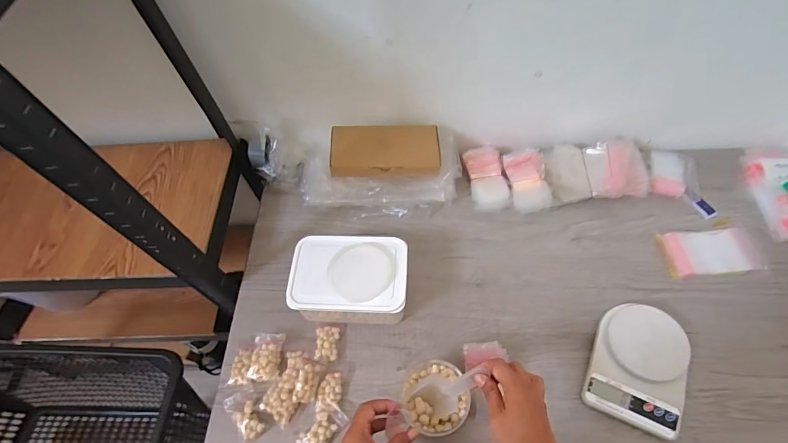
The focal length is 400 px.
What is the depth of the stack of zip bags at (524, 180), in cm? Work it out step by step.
Edge pixels: (520, 150), (535, 211)
Physical span ≈ 12.5 cm
Span in pixels = √((535 - 520)² + (211 - 150)²) = 63 px
Depth = focal length × physical span / span in pixels = 400 × 12.5 / 63 = 79.4 cm
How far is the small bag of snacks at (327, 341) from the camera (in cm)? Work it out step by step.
Edge pixels: (327, 324), (327, 363)
Physical span ≈ 6.6 cm
Span in pixels = 363 - 324 = 39 px
Depth = focal length × physical span / span in pixels = 400 × 6.6 / 39 = 67.7 cm
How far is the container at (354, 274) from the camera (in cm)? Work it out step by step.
Edge pixels: (287, 281), (407, 281)
Physical span ≈ 20.5 cm
Span in pixels = 407 - 287 = 120 px
Depth = focal length × physical span / span in pixels = 400 × 20.5 / 120 = 68.3 cm
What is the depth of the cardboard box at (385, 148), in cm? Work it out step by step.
Edge pixels: (330, 152), (440, 151)
Physical span ≈ 20.9 cm
Span in pixels = √((440 - 330)² + (152 - 151)²) = 110 px
Depth = focal length × physical span / span in pixels = 400 × 20.9 / 110 = 76.0 cm
